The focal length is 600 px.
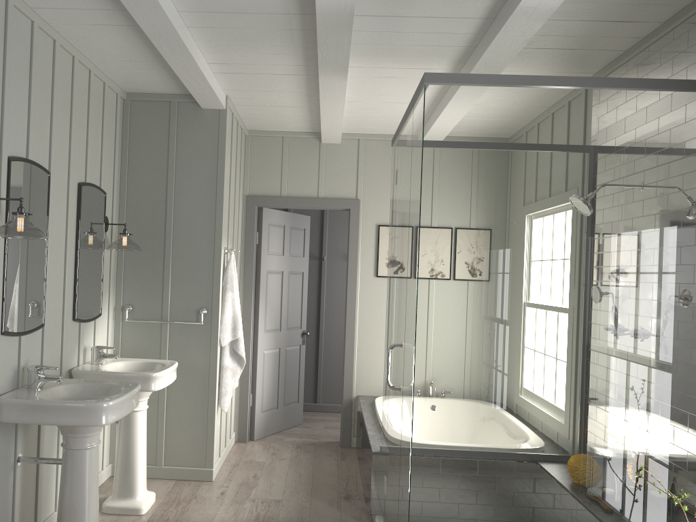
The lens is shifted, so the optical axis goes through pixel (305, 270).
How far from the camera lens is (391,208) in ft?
11.8

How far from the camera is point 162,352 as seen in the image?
434cm

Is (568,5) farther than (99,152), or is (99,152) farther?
(99,152)

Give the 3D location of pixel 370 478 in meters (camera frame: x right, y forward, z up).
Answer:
(0.40, 3.68, -1.27)

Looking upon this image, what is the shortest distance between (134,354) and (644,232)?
3.34 metres

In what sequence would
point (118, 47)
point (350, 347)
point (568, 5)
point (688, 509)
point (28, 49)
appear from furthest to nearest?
point (350, 347) > point (118, 47) > point (28, 49) > point (568, 5) > point (688, 509)

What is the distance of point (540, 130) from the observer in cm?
243

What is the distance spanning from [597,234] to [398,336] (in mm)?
1026

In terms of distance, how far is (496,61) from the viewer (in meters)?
3.17

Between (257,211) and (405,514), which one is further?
(257,211)

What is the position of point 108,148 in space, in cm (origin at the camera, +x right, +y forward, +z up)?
(-135, 410, 83)

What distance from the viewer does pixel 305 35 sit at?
10.4 feet

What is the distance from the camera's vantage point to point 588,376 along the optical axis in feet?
7.93

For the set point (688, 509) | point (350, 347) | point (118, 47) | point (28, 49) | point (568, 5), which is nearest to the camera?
point (688, 509)

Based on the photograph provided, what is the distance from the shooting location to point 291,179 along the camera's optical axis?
5351 millimetres

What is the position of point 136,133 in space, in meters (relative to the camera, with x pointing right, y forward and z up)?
(-1.23, 4.37, 0.99)

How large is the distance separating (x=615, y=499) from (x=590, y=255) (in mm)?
984

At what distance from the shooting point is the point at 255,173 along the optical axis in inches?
211

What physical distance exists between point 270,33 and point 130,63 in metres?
1.06

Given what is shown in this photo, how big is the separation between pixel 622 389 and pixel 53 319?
9.39 feet

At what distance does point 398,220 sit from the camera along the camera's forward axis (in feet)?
10.4

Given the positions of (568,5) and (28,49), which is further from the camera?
(28,49)

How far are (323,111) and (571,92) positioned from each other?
2.14 metres
